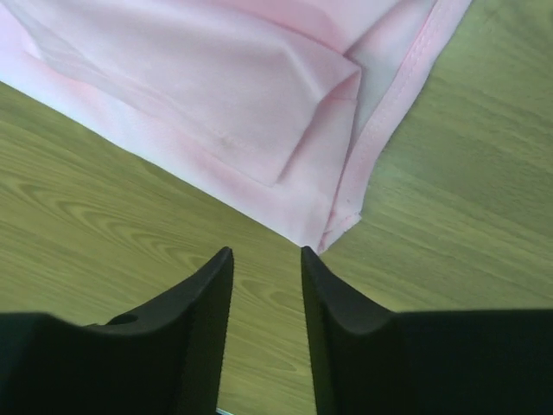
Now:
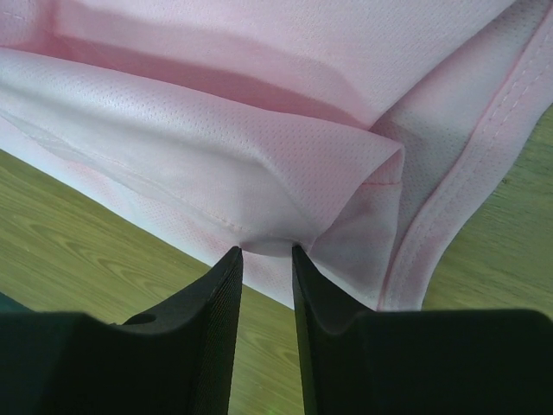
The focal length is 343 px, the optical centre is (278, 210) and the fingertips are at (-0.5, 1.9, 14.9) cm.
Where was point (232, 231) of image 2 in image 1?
[224, 142]
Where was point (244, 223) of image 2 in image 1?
[237, 135]
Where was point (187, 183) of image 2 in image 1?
[196, 95]
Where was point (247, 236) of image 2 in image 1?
[236, 149]
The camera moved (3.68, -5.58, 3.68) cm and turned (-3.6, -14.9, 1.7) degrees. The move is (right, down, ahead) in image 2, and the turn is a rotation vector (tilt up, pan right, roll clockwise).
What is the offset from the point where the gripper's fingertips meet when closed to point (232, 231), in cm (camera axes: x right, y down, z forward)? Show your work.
Same point in image 1: (224, 142)
Lens distortion: small
Without the rotation = (224, 142) rotated by (3.6, 14.9, -1.7) degrees = (311, 120)
Parallax in y = 120 − 231 = -111 px
Pixels from centre = 120 − 210 = -90 px
Depth = (focal length × move down − pixels from centre × move ahead) ÷ parallax = (343 × (-5.58) − (-90) × 3.68) ÷ (-111) = (-1913.94 − (-331.2)) ÷ (-111) = -1582.74 ÷ (-111) = 14.3 cm
Right of the camera = (x − centre x) × depth ÷ focal length = (232 − 278) × 14.3 ÷ 343 = -1.9 cm
Down from the camera = (y − centre y) × depth ÷ focal length = (231 − 210) × 14.3 ÷ 343 = 0.9 cm
From the fingertips = (right, down, depth) − fingertips = (-1.9, 0.9, 14.3) − (-0.5, 1.9, 14.9) = (-1.4, -1.0, -0.6) cm
Between the fingers? maybe
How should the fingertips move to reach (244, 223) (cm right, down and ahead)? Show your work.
Same point in image 1: (237, 135)
Lens distortion: small
Without the rotation = (237, 135) rotated by (3.6, 14.9, -1.7) degrees = (324, 112)
Parallax in y = 112 − 223 = -111 px
Pixels from centre = 112 − 210 = -98 px
Depth = (focal length × move down − pixels from centre × move ahead) ÷ parallax = (343 × (-5.58) − (-98) × 3.68) ÷ (-111) = (-1913.94 − (-360.64)) ÷ (-111) = -1553.3 ÷ (-111) = 14.0 cm
Right of the camera = (x − centre x) × depth ÷ focal length = (244 − 278) × 14.0 ÷ 343 = -1.4 cm
Down from the camera = (y − centre y) × depth ÷ focal length = (223 − 210) × 14.0 ÷ 343 = 0.5 cm
From the fingertips = (right, down, depth) − fingertips = (-1.4, 0.5, 14.0) − (-0.5, 1.9, 14.9) = (-0.9, -1.4, -0.9) cm
Between the fingers? maybe
